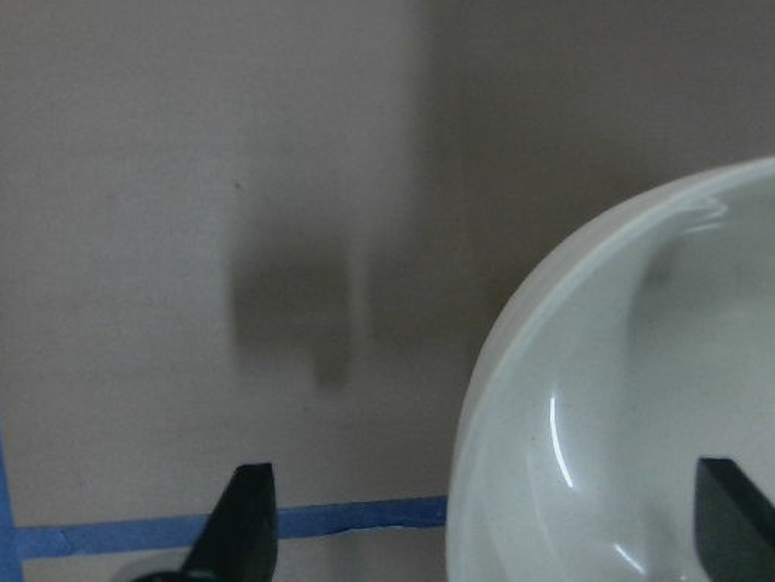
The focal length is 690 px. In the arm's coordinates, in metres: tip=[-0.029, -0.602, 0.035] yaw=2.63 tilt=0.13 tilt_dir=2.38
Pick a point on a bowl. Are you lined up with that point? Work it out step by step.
Bowl: pixel (713, 319)
Going straight down, the gripper lands at: (452, 403)
Gap right in the picture ≈ 0.080 m
Gap up in the picture ≈ 0.022 m
Picture right, in the arm's axes = (cos(yaw), sin(yaw)) = (cos(2.63), sin(2.63)) = (-0.872, 0.490)
Picture up, in the arm's axes = (-sin(yaw), cos(yaw)) = (-0.490, -0.872)
Move = gap right × picture right + gap up × picture up = 0.080 × (-0.872, 0.490) + 0.022 × (-0.490, -0.872) = (-0.081, 0.020) m
Target = tip + move = (-0.029, -0.602) + (-0.081, 0.020) = (-0.110, -0.582) m
Length of the move = √((-0.081)² + 0.020²) = 0.083 m
Lined up (within 0.02 m)? 0.083 ≥ 0.02, so no
